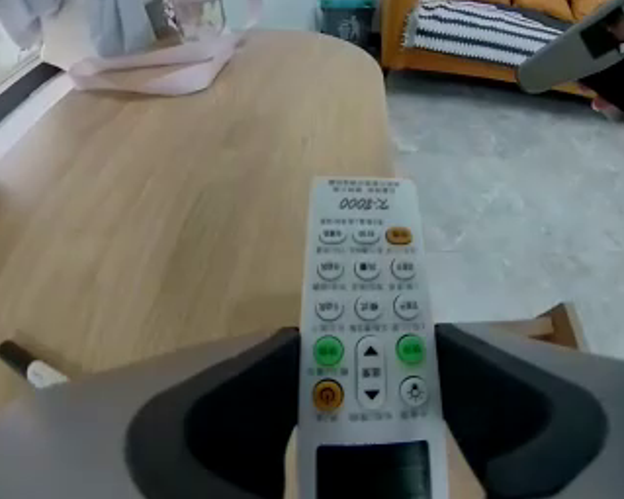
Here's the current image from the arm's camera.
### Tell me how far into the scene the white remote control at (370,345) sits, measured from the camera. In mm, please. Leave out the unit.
93

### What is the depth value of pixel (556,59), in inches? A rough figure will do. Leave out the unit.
5

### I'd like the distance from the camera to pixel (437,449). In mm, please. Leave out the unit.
80

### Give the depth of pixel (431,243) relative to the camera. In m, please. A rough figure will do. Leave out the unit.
0.72

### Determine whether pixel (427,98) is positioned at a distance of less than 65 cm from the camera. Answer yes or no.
no

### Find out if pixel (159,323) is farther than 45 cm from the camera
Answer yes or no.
no

